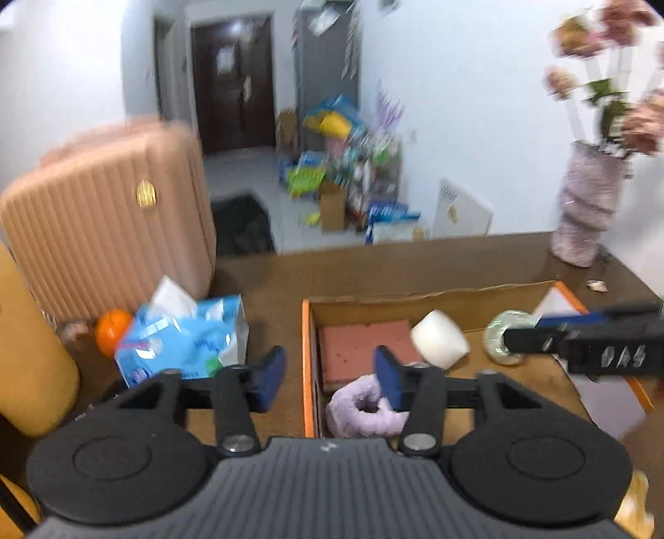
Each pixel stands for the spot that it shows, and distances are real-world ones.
spatial distance the point at (474, 73) to the point at (352, 291) = 45.5 inches
straight-line distance the point at (382, 177) to the point at (483, 239) = 60.2 inches
depth reading for the point at (474, 73) = 38.4 inches
